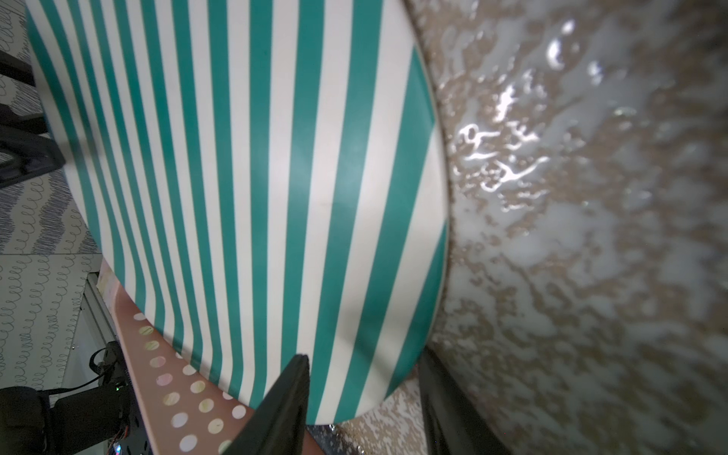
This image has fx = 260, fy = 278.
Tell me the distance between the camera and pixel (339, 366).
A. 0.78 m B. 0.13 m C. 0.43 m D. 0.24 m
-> B.
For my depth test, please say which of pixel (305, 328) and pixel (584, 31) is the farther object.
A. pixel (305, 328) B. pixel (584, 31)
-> A.
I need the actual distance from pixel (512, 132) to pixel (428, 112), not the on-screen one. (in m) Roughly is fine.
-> 0.02 m
